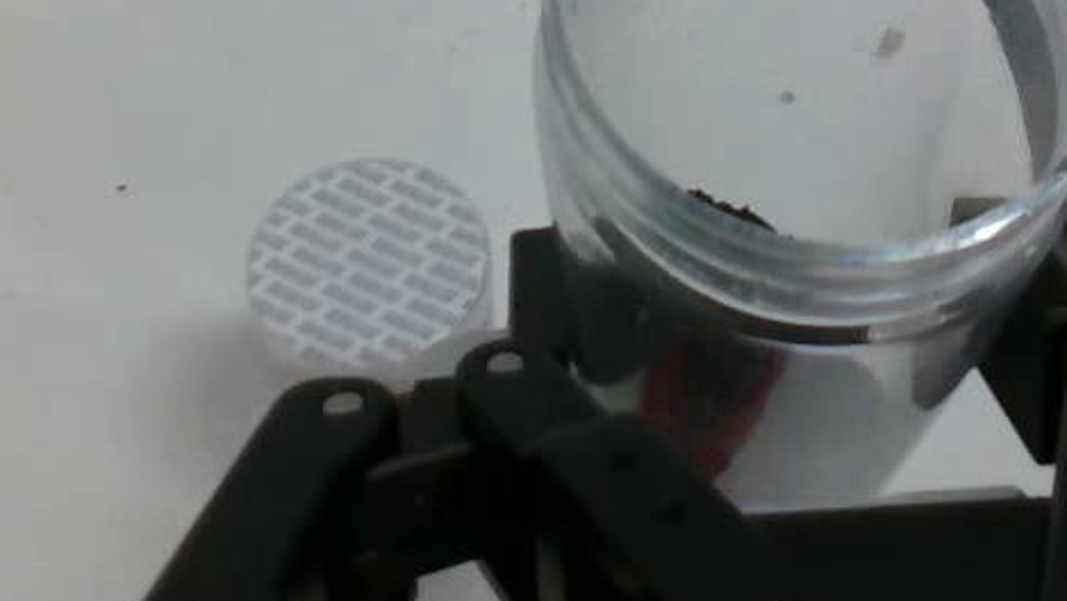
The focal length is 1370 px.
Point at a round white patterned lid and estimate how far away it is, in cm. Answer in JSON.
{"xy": [371, 251], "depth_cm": 35.6}
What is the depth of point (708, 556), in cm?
10.2
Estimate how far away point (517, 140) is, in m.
0.519
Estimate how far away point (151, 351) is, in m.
0.464
